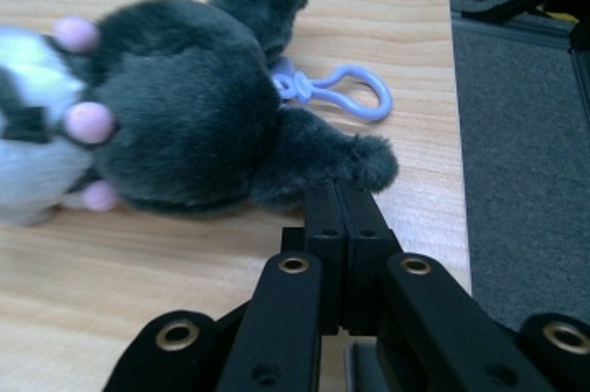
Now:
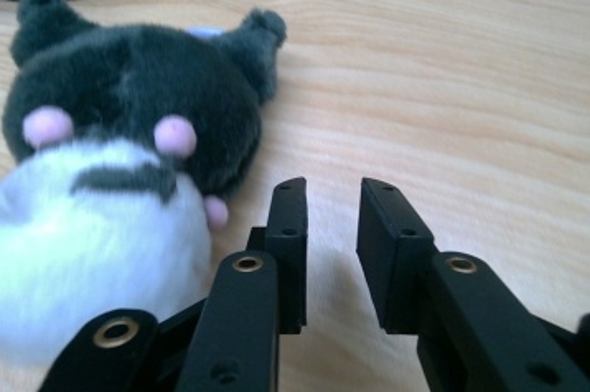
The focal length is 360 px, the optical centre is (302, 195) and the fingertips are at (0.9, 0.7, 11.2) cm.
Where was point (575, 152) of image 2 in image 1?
[398, 36]
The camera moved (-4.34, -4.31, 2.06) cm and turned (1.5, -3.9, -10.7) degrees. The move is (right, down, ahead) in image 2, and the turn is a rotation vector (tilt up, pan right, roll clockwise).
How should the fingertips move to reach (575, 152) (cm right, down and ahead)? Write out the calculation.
In image 1: (398, 36)
Lens distortion: small
Corrected for the turn = (398, 36) rotated by (-1.5, 3.9, 10.7) degrees = (451, 67)
Parallax in x = 451 - 575 = -124 px
Pixels from centre = 451 - 302 = 149 px
Depth = (focal length × move right - pixels from centre × move ahead) / parallax = (360 × (-4.34) - 149 × 2.06) / (-124) = (-1562.4 - 306.94) / (-124) = -1869.34 / (-124) = 15.1 cm
Right of the camera = (x - centre x) × depth / focal length = (575 - 302) × 15.1 / 360 = 11.5 cm
Down from the camera = (y - centre y) × depth / focal length = (152 - 195) × 15.1 / 360 = -1.8 cm
From the fingertips = (right, down, depth) - fingertips = (11.5, -1.8, 15.1) - (0.9, 0.7, 11.2) = (10.6, -2.5, 3.9) cm
Between the fingers? no
